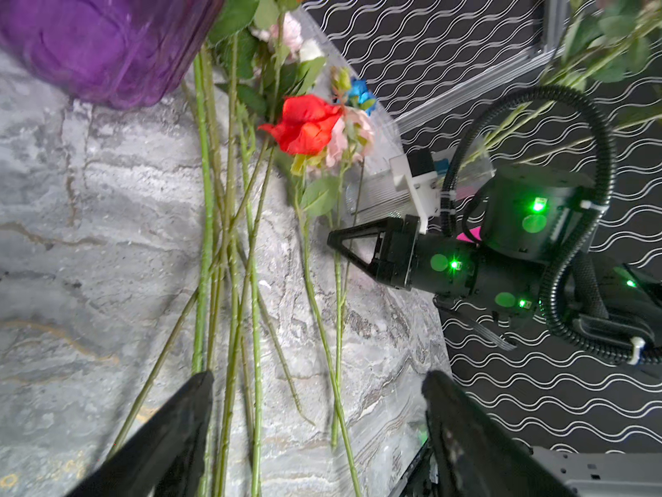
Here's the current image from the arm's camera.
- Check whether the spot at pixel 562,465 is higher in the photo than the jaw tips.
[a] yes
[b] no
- b
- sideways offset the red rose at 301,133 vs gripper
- 1.5 cm left
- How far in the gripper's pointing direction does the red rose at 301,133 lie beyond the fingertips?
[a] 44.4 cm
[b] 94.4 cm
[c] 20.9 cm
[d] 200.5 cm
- c
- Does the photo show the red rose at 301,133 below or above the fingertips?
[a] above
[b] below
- a
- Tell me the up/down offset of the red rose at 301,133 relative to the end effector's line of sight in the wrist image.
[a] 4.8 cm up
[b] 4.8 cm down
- a
